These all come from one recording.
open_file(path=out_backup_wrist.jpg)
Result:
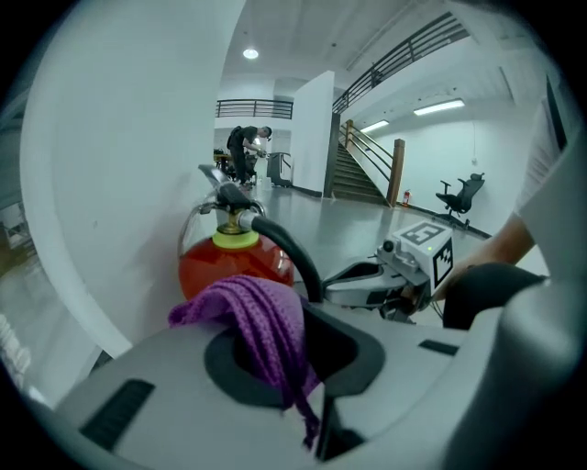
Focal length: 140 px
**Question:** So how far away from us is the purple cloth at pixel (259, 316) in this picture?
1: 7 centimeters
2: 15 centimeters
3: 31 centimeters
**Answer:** 1

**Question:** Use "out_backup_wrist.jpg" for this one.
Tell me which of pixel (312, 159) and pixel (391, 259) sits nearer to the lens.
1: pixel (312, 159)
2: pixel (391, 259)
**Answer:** 2

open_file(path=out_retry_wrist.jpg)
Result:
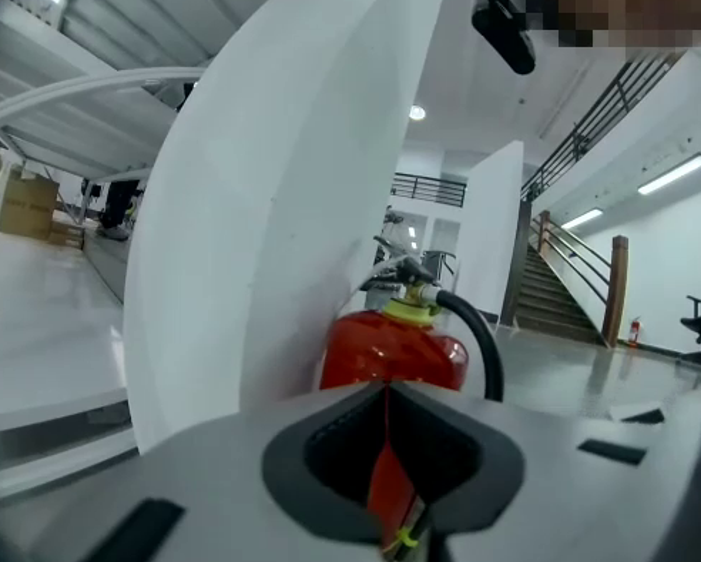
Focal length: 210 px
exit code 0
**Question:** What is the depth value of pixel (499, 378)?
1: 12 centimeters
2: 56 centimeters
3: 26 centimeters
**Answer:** 1

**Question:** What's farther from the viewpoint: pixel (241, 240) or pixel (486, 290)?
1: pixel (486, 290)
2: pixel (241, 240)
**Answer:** 1

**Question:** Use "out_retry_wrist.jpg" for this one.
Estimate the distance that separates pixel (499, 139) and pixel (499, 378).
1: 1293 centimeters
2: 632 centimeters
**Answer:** 2

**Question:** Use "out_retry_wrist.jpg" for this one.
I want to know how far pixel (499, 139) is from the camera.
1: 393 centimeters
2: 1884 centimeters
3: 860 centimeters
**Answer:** 1

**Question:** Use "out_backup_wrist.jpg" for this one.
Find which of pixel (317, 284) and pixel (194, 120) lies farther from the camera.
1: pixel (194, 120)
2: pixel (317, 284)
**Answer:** 1

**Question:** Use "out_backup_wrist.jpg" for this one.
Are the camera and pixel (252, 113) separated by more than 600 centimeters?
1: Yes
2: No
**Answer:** 2

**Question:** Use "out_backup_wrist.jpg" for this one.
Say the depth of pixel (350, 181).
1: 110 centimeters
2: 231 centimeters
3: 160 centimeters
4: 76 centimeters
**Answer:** 2

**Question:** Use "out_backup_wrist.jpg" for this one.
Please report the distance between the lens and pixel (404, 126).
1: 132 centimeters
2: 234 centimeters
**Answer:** 2

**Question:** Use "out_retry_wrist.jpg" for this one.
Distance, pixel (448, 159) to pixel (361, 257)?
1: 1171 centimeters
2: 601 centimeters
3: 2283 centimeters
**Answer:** 2

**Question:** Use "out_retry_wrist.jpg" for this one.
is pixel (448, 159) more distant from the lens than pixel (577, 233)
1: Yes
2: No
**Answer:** 1

